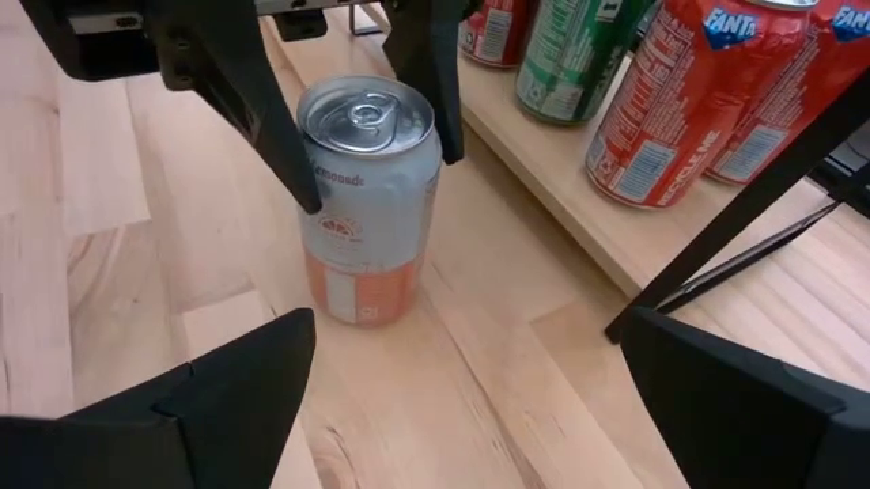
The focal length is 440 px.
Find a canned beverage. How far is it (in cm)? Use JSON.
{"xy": [367, 117], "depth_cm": 17.3}
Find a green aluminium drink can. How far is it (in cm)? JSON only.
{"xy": [581, 38], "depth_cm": 26.5}
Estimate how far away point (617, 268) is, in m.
0.244
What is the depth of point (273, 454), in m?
0.085
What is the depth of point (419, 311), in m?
0.261
